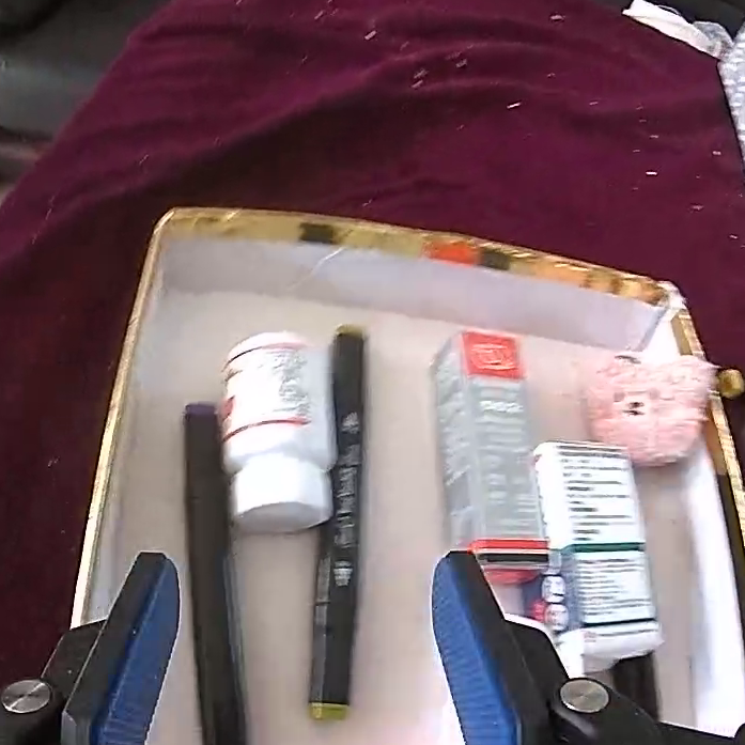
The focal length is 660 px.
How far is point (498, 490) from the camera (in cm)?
21.0
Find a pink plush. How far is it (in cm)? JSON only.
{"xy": [649, 404], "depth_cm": 23.5}
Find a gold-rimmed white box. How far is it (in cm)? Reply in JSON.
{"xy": [125, 409], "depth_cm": 20.0}
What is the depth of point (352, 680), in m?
0.197
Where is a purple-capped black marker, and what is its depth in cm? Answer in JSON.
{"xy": [216, 623], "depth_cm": 18.9}
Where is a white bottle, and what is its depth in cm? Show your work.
Pixel: (275, 431)
Edge pixels: (270, 334), (283, 532)
Span in the image = √((283 - 270)² + (532 - 334)²) = 198 px
Real span ≈ 6.5 cm
Depth = focal length · real span / span in the image = 660 · 6.5 / 198 = 21.7 cm
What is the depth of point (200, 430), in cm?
22.1
